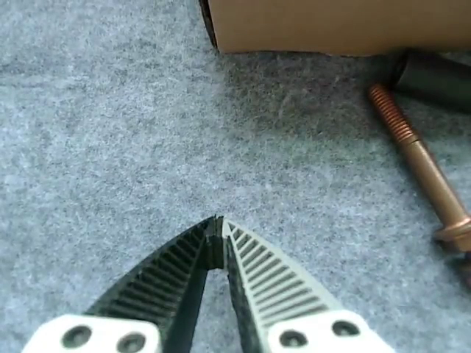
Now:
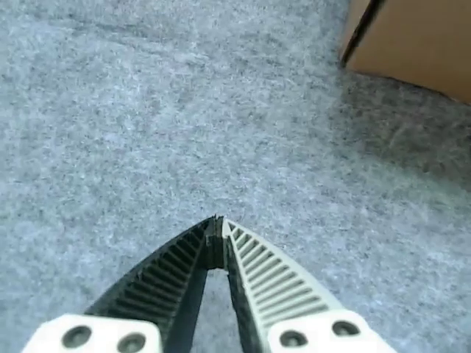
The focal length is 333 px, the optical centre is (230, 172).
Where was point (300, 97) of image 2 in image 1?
[184, 92]
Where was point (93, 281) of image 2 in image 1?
[23, 322]
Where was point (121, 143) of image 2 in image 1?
[20, 182]
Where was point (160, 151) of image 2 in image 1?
[60, 180]
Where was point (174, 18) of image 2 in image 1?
[46, 47]
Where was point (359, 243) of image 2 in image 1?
[272, 218]
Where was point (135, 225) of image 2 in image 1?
[51, 258]
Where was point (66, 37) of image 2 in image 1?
out of view
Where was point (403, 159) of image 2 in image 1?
[296, 126]
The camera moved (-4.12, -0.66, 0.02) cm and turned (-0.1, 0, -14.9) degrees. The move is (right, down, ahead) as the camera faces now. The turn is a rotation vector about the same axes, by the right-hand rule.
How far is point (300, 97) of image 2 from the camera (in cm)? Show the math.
Match in image 1: (184, 92)
Lens distortion: small
With the camera's turn undone = (184, 92) rotated by (0.1, 0, 14.9) degrees = (206, 82)
Disparity in x = 206 − 300 = -94 px
Pixels from centre = 206 − 230 = -24 px
Depth = (focal length × move right − pixels from centre × move ahead) / disparity = (333 × (-4.12) − (-24) × 0.02) / (-94) = (-1371.96 − (-0.48)) / (-94) = -1371.48 / (-94) = 14.6 cm
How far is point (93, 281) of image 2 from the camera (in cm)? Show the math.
Match in image 1: (23, 322)
Lens distortion: small
With the camera's turn undone = (23, 322) rotated by (0.1, 0, 14.9) degrees = (-8, 263)
Disparity in x = -8 − 93 = -101 px
Pixels from centre = -8 − 230 = -238 px
Depth = (focal length × move right − pixels from centre × move ahead) / disparity = (333 × (-4.12) − (-238) × 0.02) / (-101) = (-1371.96 − (-4.76)) / (-101) = -1367.2 / (-101) = 13.5 cm
